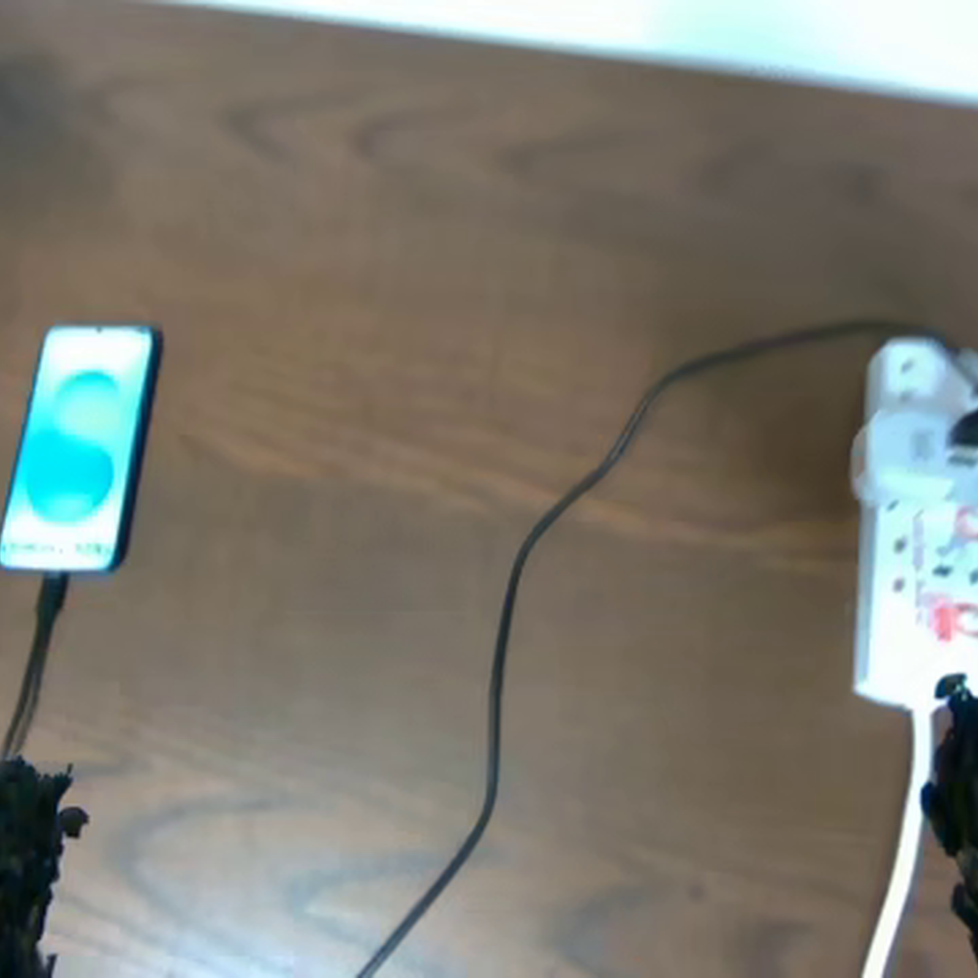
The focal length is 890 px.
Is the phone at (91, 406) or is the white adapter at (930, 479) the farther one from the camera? the phone
